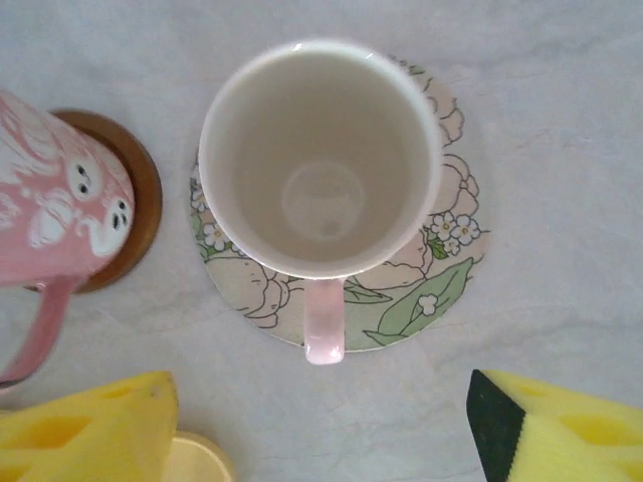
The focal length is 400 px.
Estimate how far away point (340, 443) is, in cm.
22.6
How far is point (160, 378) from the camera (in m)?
0.085
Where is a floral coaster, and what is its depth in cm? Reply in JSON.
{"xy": [396, 298], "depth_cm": 22.9}
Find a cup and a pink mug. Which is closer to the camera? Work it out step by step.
Cup: pixel (319, 156), depth ≈ 22.1 cm
Pink mug: pixel (65, 188), depth ≈ 16.2 cm
Comparison: 16.2 < 22.1
Closer to the camera: pink mug
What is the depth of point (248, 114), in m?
0.142
